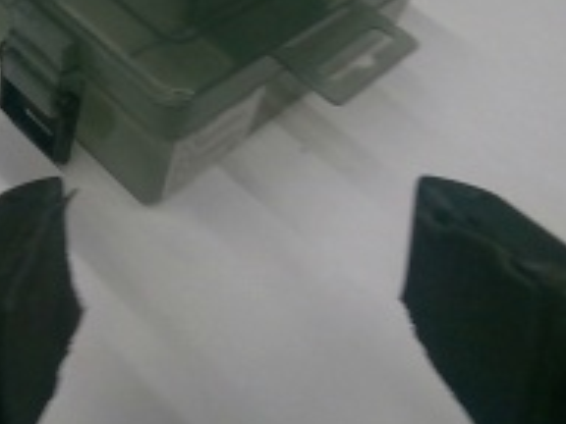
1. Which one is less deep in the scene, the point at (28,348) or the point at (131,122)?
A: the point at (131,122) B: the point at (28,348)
B
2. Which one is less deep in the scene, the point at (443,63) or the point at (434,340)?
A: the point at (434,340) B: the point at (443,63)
A
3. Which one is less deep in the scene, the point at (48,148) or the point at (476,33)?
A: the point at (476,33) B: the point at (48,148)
B
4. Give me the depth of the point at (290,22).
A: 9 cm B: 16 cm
B
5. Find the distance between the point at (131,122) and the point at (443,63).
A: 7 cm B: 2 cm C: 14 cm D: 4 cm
C
